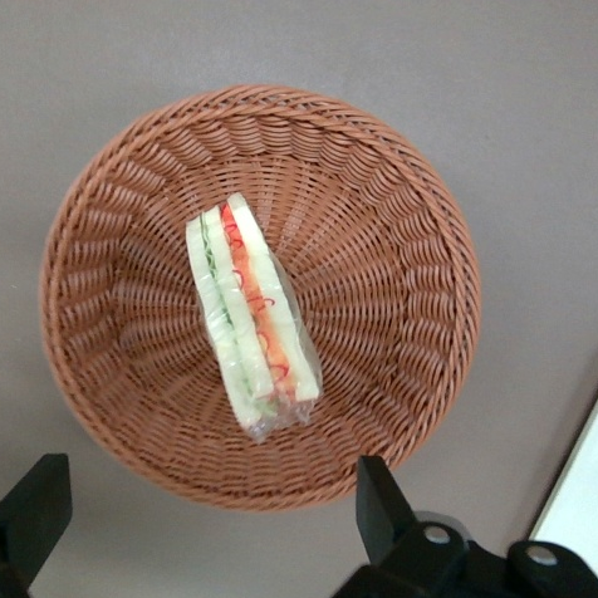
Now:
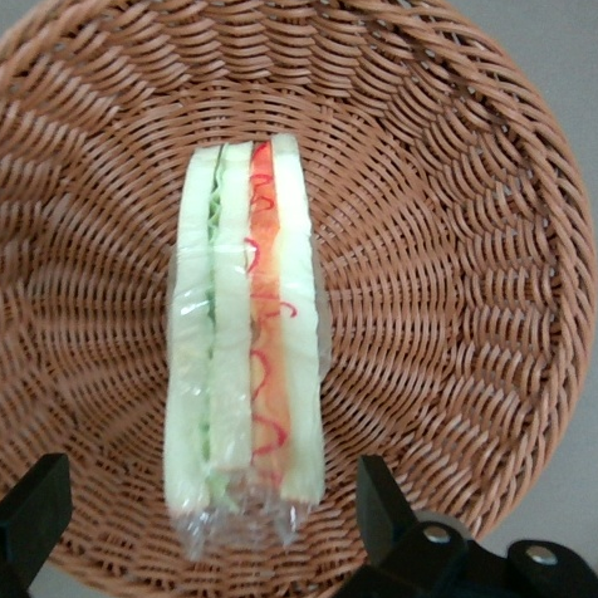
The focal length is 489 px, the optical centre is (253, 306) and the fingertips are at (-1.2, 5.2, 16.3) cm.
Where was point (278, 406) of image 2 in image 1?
[279, 356]
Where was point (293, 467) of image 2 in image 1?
[298, 384]
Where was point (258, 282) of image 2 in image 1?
[248, 292]
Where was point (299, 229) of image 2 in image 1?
[261, 252]
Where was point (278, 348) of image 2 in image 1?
[269, 325]
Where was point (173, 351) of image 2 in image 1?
[215, 347]
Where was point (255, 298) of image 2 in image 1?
[249, 302]
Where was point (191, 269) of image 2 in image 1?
[209, 299]
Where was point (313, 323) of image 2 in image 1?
[286, 304]
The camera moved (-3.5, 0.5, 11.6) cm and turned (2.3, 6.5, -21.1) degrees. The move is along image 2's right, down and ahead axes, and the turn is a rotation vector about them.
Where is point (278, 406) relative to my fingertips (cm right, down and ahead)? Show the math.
In image 1: (279, 356)
Lens distortion: small
Corrected for the turn = (279, 356) rotated by (-2.3, -6.5, 21.1) degrees = (201, 372)
Shift in x = 201 - 278 = -77 px
Pixels from centre = 201 - 253 = -52 px
Depth = (focal length * move right - pixels from centre * move ahead) / shift = (489 * (-3.5) - (-52) * 11.6) / (-77) = (-1711.5 - (-603.2)) / (-77) = -1108.3 / (-77) = 14.4 cm
Right of the camera = (x - centre x) * depth / focal length = (278 - 253) * 14.4 / 489 = 0.7 cm
Down from the camera = (y - centre y) * depth / focal length = (406 - 306) * 14.4 / 489 = 2.9 cm
From the fingertips = (right, down, depth) - fingertips = (0.7, 2.9, 14.4) - (-1.2, 5.2, 16.3) = (1.9, -2.3, -1.9) cm
Is that point where the fingertips would close? no
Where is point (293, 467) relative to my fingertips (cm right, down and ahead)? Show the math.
In image 1: (298, 384)
Lens distortion: small
Corrected for the turn = (298, 384) rotated by (-2.3, -6.5, 21.1) degrees = (209, 405)
Shift in x = 209 - 293 = -84 px
Pixels from centre = 209 - 253 = -44 px
Depth = (focal length * move right - pixels from centre * move ahead) / shift = (489 * (-3.5) - (-44) * 11.6) / (-84) = (-1711.5 - (-510.4)) / (-84) = -1201.1 / (-84) = 14.3 cm
Right of the camera = (x - centre x) * depth / focal length = (293 - 253) * 14.3 / 489 = 1.2 cm
Down from the camera = (y - centre y) * depth / focal length = (467 - 306) * 14.3 / 489 = 4.7 cm
From the fingertips = (right, down, depth) - fingertips = (1.2, 4.7, 14.3) - (-1.2, 5.2, 16.3) = (2.4, -0.5, -2.0) cm
Is that point where the fingertips would close? maybe
